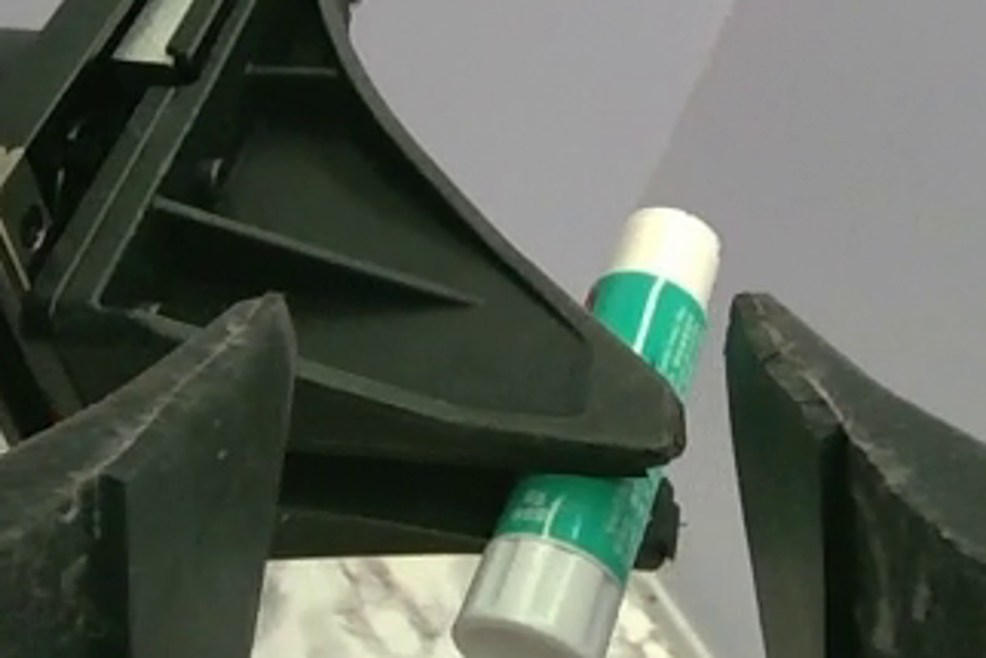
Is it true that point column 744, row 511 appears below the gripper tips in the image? yes
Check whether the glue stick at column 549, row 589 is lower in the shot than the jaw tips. yes
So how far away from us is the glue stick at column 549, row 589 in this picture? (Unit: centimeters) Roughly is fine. 15
